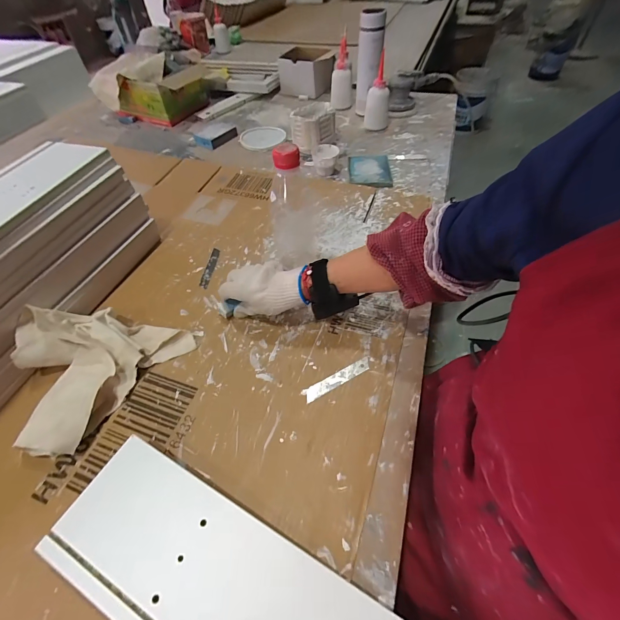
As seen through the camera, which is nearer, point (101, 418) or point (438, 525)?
point (438, 525)

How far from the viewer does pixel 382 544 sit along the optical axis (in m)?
0.322

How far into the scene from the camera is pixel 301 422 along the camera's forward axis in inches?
15.59

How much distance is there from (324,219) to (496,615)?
0.597 m

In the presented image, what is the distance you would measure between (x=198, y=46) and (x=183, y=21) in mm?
97

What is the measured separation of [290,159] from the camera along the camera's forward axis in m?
0.366

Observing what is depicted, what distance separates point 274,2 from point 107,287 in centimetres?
225.5

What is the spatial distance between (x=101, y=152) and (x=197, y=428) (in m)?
0.445

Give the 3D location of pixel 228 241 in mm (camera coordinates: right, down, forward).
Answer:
(-156, -133, 616)

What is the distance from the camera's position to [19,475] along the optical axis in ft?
1.224

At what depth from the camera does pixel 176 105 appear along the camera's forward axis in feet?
2.999

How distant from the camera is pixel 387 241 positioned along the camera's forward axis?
1.211 ft

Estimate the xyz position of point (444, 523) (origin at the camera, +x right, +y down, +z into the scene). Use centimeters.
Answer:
(14.2, 22.5, 33.7)

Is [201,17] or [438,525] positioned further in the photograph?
[201,17]

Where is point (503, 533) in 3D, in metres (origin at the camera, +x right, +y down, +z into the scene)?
(0.170, 0.197, 0.281)

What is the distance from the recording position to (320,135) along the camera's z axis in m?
0.789

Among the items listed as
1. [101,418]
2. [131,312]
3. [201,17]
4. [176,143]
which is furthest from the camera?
[201,17]

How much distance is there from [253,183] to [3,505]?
664 mm

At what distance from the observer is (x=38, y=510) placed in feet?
1.145

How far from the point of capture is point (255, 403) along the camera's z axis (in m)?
0.414

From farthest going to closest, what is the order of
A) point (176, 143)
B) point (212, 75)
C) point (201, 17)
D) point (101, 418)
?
1. point (201, 17)
2. point (212, 75)
3. point (176, 143)
4. point (101, 418)

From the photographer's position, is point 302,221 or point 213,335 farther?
point 302,221

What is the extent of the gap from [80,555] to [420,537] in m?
0.354
